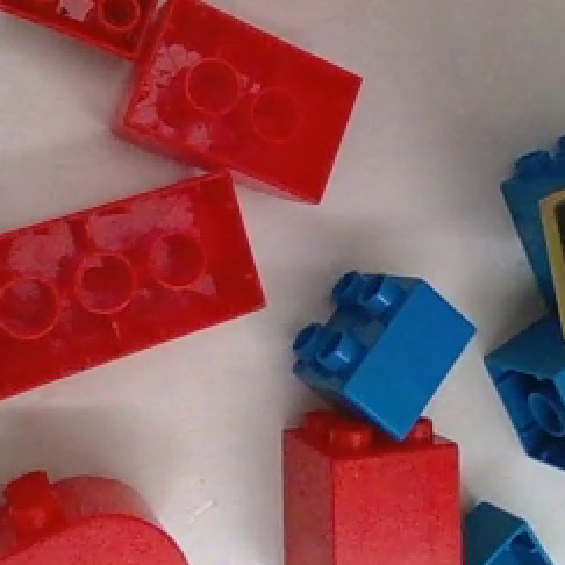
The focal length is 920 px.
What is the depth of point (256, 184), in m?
0.206
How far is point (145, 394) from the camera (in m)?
0.211
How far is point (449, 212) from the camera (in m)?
0.246
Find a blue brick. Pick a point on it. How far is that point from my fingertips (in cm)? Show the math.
Where the fingertips would meet: pixel (342, 501), depth ≈ 9.4 cm
Blue brick: pixel (389, 342), depth ≈ 20.2 cm
Forward = object depth - fingertip depth = 20.2 - 9.4 = 10.8 cm
Right of the fingertips ≈ 1.2 cm
Down from the fingertips ≈ 0.5 cm
Straight-line distance = sqrt(forward^2 + right^2 + down^2) = sqrt(10.8^2 + 1.2^2 + 0.5^2) = 10.9 cm
